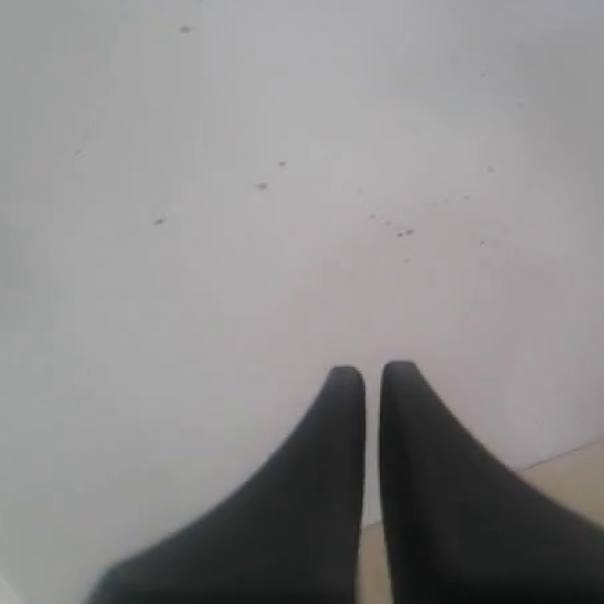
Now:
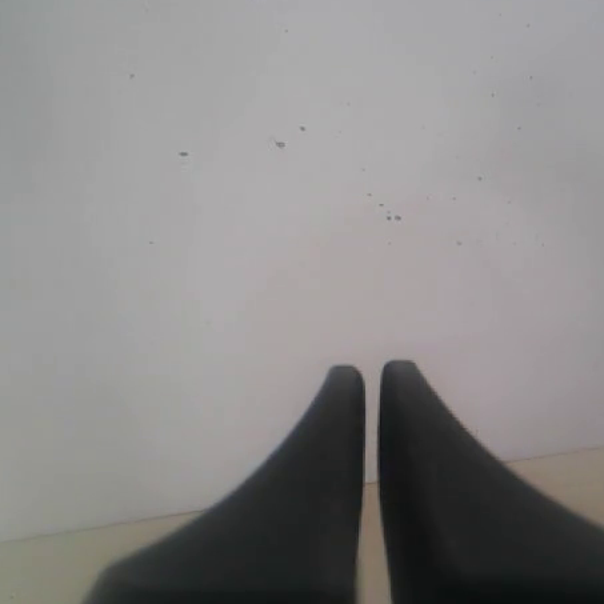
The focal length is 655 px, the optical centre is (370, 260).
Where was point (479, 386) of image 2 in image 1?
[531, 382]
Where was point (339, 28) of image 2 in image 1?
[296, 42]
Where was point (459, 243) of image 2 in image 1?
[479, 242]
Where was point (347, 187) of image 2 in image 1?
[345, 213]
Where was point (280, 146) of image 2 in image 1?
[261, 187]
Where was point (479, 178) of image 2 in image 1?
[487, 168]
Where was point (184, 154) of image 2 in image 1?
[159, 221]
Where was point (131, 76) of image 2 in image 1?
[77, 152]
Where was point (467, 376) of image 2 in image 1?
[516, 376]
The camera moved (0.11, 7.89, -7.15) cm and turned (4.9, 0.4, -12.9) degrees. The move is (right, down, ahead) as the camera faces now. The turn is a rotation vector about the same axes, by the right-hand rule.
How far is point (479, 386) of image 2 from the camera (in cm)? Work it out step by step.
Match in image 1: (531, 382)
Lens distortion: small
Corrected for the turn = (531, 382) rotated by (-4.9, -0.4, 12.9) degrees = (491, 474)
Disparity in y = 474 - 386 = 88 px
Pixels from centre = 474 - 260 = 214 px
Depth = (focal length * move down - pixels from centre * move ahead) / disparity = (655 * 7.89 - 214 * (-7.15)) / 88 = (5167.95 - (-1530.1)) / 88 = 6698.05 / 88 = 76.1 cm
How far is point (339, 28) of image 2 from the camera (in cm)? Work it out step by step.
Match in image 1: (296, 42)
Lens distortion: small
Corrected for the turn = (296, 42) rotated by (-4.9, -0.4, 12.9) degrees = (336, 91)
Disparity in y = 91 - 28 = 63 px
Pixels from centre = 91 - 260 = -169 px
Depth = (focal length * move down - pixels from centre * move ahead) / disparity = (655 * 7.89 - (-169) * (-7.15)) / 63 = (5167.95 - 1208.35) / 63 = 3959.6 / 63 = 62.9 cm
